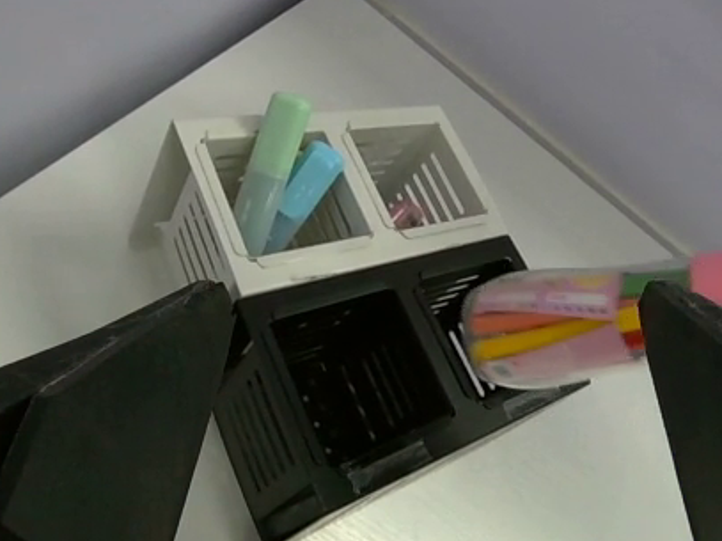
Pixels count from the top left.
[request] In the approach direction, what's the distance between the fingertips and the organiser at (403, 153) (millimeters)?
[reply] 261 millimeters
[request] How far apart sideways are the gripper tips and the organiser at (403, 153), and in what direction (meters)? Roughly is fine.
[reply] left: 0.03 meters
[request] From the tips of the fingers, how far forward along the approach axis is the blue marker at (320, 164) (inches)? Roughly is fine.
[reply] 7 inches
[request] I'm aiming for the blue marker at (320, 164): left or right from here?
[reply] left
